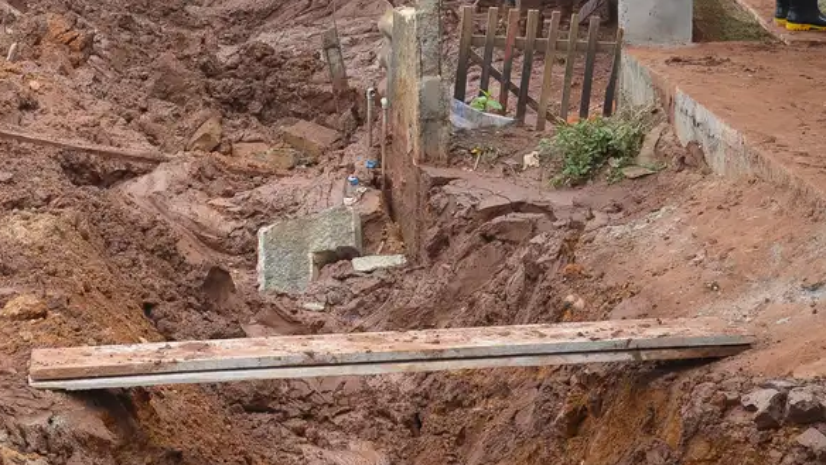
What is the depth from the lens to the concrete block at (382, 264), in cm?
841.4
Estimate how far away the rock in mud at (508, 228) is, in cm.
736.3
